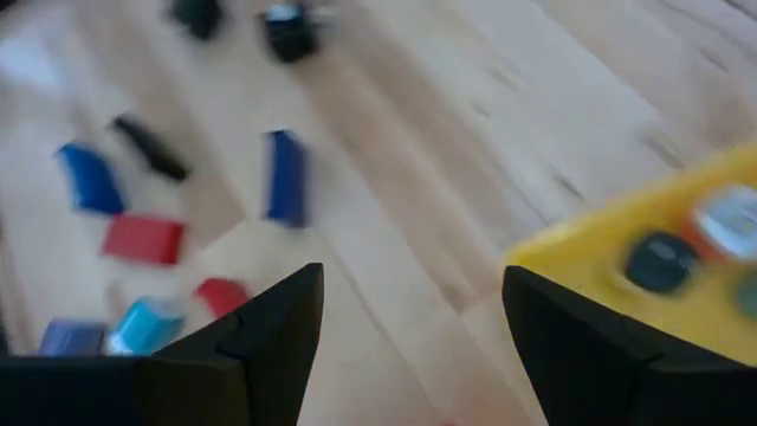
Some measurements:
If a spotlight sweeping sideways lit the blue bar first and then the red block seen at (141,237), which way was it moving, left or right?
Left.
After rotating the frame by 180°, which direction from the blue bar, left or right, would you look to find the red block seen at (141,237)?
Right.
